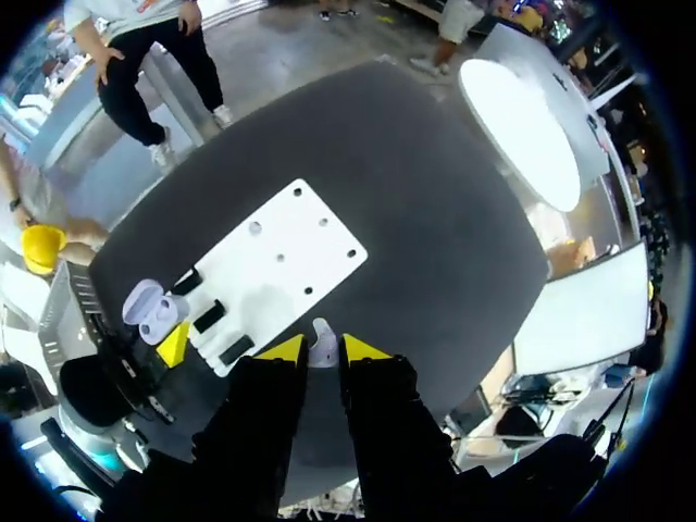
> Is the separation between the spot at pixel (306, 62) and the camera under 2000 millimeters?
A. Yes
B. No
A
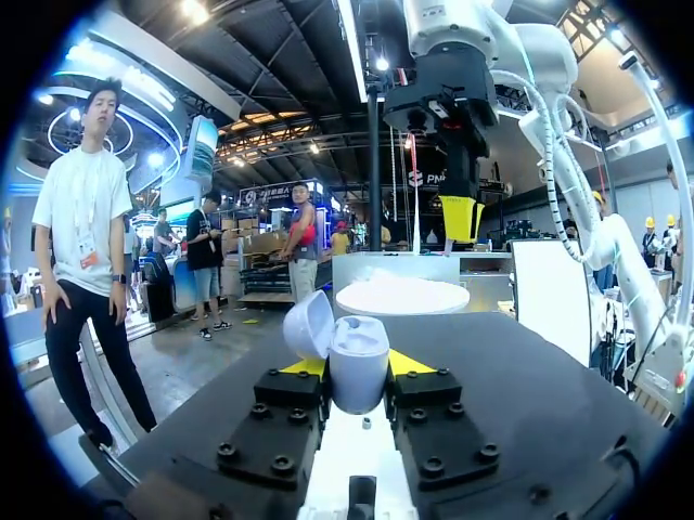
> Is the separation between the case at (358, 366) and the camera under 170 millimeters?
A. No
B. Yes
B
